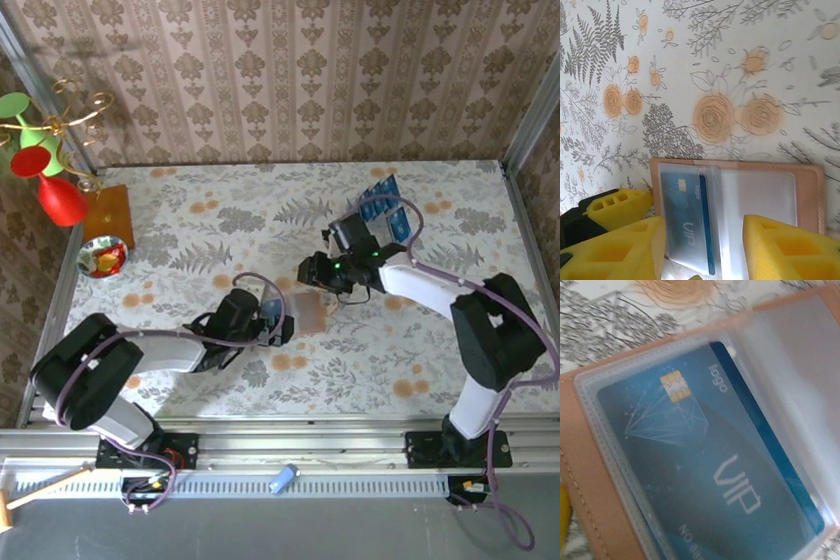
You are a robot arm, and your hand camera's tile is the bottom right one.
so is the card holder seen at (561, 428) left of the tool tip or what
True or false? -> true
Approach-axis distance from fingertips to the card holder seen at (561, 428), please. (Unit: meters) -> 0.015
